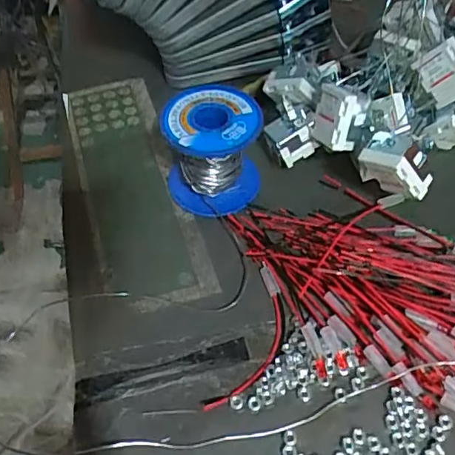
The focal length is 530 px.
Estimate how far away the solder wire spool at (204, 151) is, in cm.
34.8
